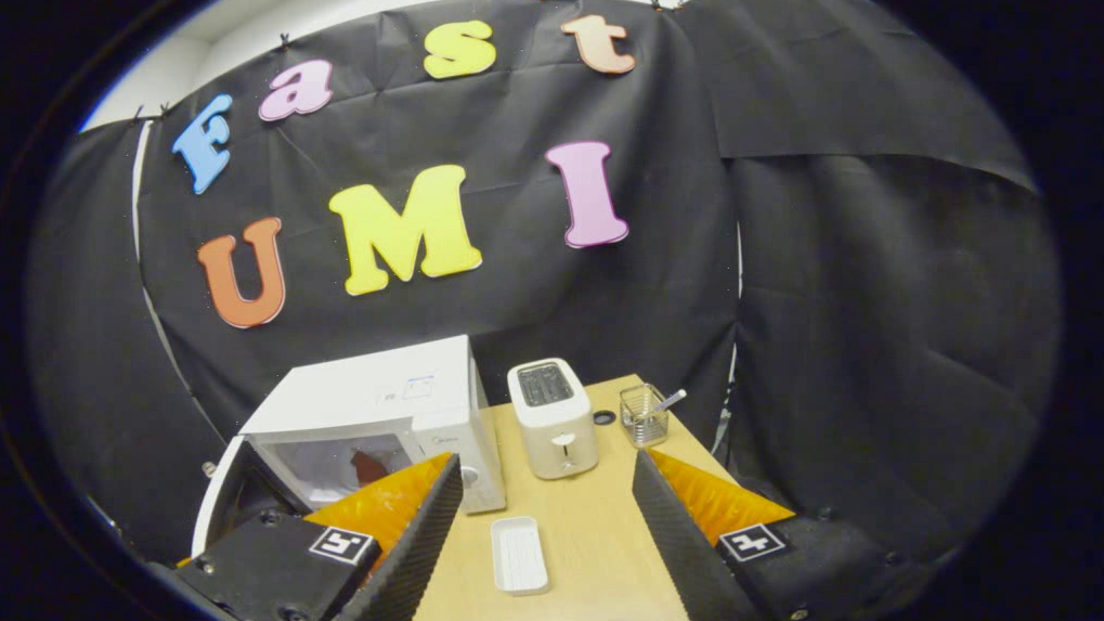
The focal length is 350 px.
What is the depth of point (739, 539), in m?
0.06
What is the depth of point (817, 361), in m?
0.71
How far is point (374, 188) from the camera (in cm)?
74.4
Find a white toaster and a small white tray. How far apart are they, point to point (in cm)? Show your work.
White toaster: at (552, 403), depth ≈ 56.7 cm
Small white tray: at (517, 555), depth ≈ 40.5 cm
Gap in the image plane ≈ 24.1 cm
Depth gap = 56.7 - 40.5 = 16.2 cm
Distance = √(gap in the image plane² + depth gap²) = √(24.1² + 16.2²) = 29.0 cm
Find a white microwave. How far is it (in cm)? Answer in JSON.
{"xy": [373, 411], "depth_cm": 44.2}
